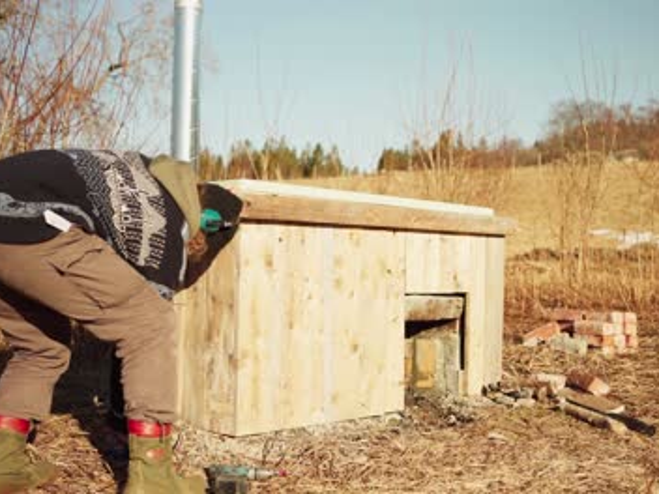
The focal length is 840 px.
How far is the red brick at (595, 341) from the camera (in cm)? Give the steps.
Edge pixels: (579, 336), (615, 337)
Physical size: about 28.2 cm
Size in the image = sqrt((615 - 579)^2 + (337 - 336)^2) = 36 px
Distance = focal length * physical size / size in the image = 840 * 28.2 / 36 = 658.0 cm
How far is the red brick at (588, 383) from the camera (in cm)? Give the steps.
Edge pixels: (566, 375), (610, 390)
Physical size: about 29.4 cm
Size in the image = sqrt((610 - 566)^2 + (390 - 375)^2) = 46 px
Distance = focal length * physical size / size in the image = 840 * 29.4 / 46 = 536.9 cm
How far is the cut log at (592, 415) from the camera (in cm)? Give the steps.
Edge pixels: (556, 405), (628, 429)
Physical size: about 41.7 cm
Size in the image = sqrt((628 - 556)^2 + (429 - 405)^2) = 76 px
Distance = focal length * physical size / size in the image = 840 * 41.7 / 76 = 460.9 cm
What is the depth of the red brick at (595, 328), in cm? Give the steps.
Edge pixels: (574, 328), (622, 328)
Physical size: about 38.1 cm
Size in the image = 622 - 574 = 48 px
Distance = focal length * physical size / size in the image = 840 * 38.1 / 48 = 666.8 cm
